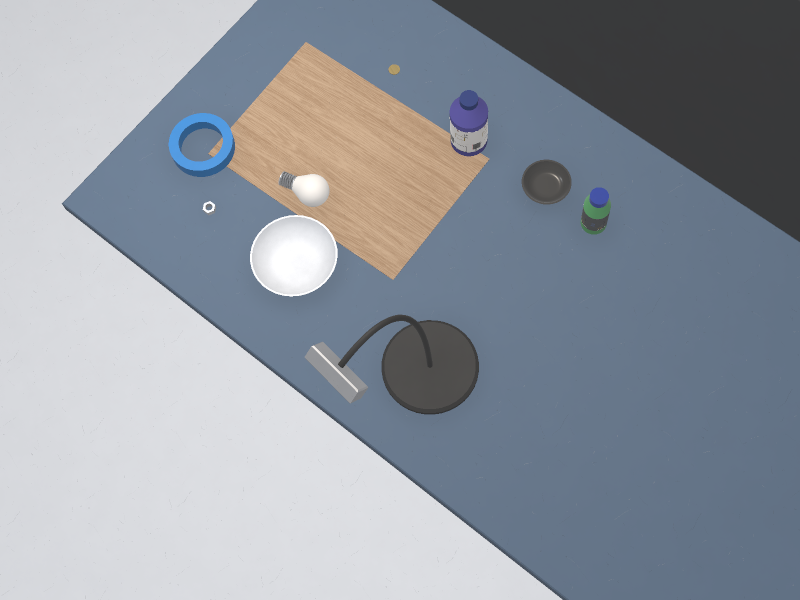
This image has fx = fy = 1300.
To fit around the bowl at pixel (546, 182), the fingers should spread eight centimetres.
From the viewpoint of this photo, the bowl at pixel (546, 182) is two hundred seventeen centimetres away.
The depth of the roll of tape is two hundred twenty-two centimetres.
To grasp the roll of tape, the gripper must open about eleven centimetres.
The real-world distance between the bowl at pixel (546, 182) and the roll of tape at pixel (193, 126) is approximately sixty-one centimetres.
